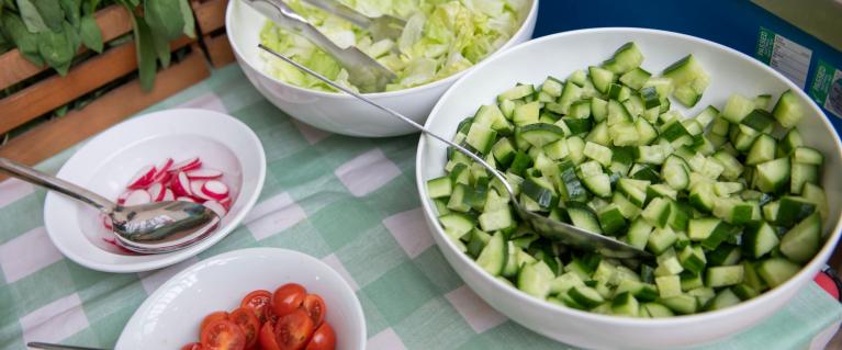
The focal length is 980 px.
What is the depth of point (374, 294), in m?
0.712
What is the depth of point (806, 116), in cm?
66.8
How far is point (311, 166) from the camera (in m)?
0.820
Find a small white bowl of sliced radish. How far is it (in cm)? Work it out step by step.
Location: (156, 177)
Edge pixels: (46, 227), (257, 139)
Size in pixels = sqrt((257 - 46)^2 + (227 - 139)^2) = 229 px
Real size ≈ 18.9 cm
Depth = focal length * real size / size in pixels = 980 * 18.9 / 229 = 80.9 cm
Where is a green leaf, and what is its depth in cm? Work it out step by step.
Location: (145, 53)
Edge pixels: (139, 18), (149, 89)
Size in pixels = sqrt((149 - 139)^2 + (89 - 18)^2) = 72 px
Real size ≈ 6.3 cm
Depth = focal length * real size / size in pixels = 980 * 6.3 / 72 = 85.8 cm
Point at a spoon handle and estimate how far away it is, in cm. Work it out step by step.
Location: (400, 116)
Edge pixels: (259, 44), (514, 191)
Size in pixels = sqrt((514 - 259)^2 + (191 - 44)^2) = 294 px
Real size ≈ 20.2 cm
Depth = focal length * real size / size in pixels = 980 * 20.2 / 294 = 67.3 cm
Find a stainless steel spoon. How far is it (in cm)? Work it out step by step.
Location: (531, 218)
Edge pixels: (261, 44), (653, 258)
Size in pixels = sqrt((653 - 261)^2 + (258 - 44)^2) = 447 px
Real size ≈ 29.1 cm
Depth = focal length * real size / size in pixels = 980 * 29.1 / 447 = 63.8 cm
